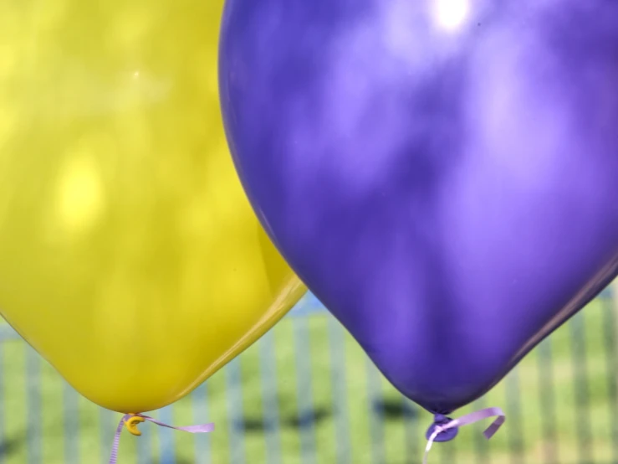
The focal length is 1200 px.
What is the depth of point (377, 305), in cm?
69.1
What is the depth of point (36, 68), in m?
0.771
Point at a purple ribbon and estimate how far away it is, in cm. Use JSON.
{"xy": [467, 422], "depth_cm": 73.8}
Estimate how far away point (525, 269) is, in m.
0.665
